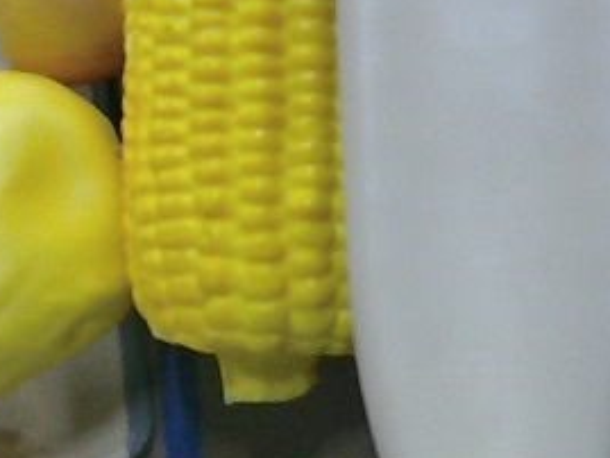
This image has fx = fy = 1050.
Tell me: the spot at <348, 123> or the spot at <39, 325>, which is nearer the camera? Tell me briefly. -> Looks like the spot at <348, 123>.
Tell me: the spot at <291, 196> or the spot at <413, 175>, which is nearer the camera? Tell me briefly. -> Looks like the spot at <413, 175>.
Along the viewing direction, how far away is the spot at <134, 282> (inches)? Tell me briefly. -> Somewhere near 7.2 inches.
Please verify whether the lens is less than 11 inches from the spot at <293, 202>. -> Yes.
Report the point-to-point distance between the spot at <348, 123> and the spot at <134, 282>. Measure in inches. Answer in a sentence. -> I'd say 2.7 inches.
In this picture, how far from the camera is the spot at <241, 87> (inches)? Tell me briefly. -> About 6.6 inches.
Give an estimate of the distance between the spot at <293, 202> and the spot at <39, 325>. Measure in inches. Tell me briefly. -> Around 2.0 inches, point to point.
